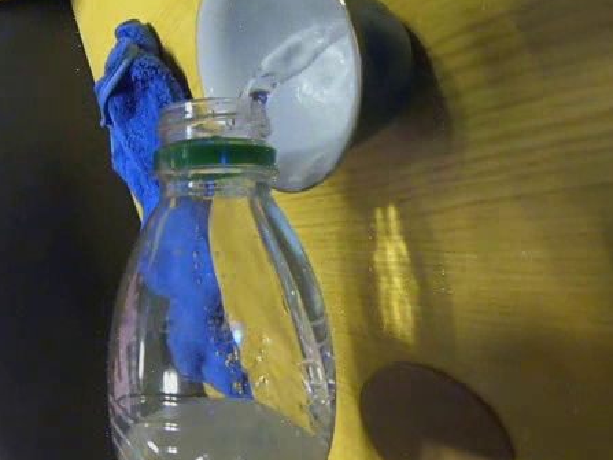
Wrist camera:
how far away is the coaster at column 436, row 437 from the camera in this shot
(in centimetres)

roughly 18.4 centimetres

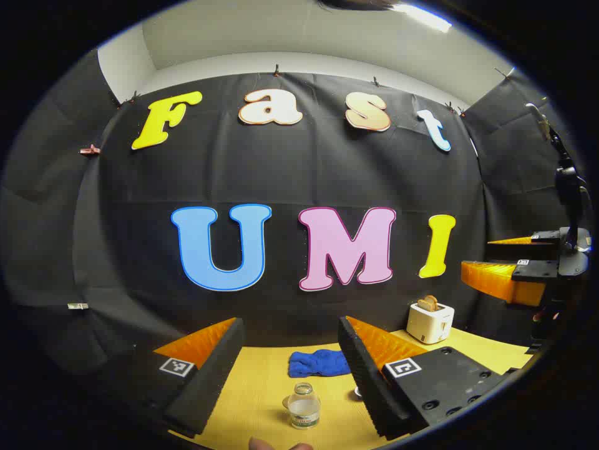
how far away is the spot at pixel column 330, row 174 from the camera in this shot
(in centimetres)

roughly 65.0 centimetres

